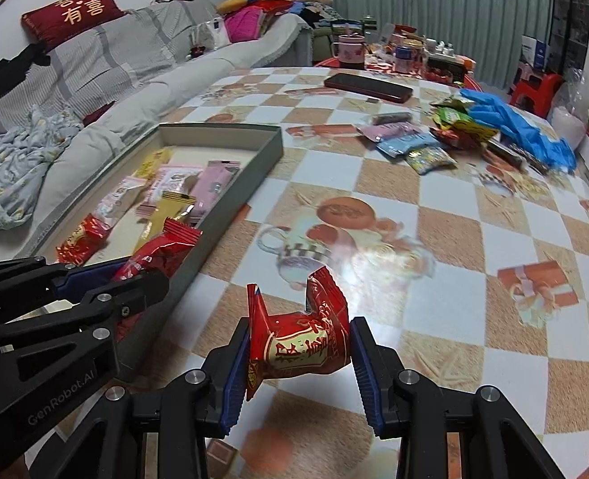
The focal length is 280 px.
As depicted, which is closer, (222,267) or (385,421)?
(385,421)

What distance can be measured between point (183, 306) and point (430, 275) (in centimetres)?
19.0

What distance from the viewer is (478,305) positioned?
0.554ft

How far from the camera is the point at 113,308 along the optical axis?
99 millimetres

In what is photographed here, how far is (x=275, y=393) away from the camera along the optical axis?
14.9 cm

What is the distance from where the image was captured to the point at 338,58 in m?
0.849

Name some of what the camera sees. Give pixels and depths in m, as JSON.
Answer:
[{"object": "crumpled red snack", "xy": [300, 337], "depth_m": 0.092}]

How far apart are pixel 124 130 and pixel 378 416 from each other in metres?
1.172

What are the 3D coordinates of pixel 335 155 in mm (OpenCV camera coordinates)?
(46, -96, 303)

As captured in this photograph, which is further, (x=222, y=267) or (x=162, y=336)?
(x=222, y=267)

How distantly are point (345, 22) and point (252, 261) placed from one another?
1.439 m

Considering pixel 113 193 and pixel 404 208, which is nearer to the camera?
pixel 404 208

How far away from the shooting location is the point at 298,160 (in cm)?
30.3

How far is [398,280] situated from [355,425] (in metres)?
0.107

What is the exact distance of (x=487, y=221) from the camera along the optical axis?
22.0cm

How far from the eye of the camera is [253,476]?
11.3 cm

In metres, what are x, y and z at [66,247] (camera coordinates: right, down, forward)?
(-0.233, 0.005, 0.211)

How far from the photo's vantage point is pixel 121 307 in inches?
4.17
